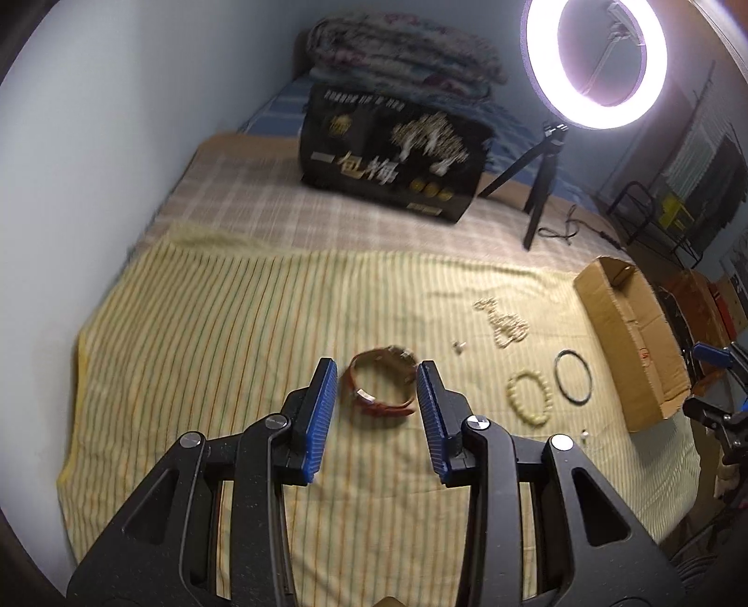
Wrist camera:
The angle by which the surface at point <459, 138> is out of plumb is 19 deg.
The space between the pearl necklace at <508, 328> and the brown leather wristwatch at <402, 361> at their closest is 10.7 centimeters.
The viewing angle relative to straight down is 36 deg.
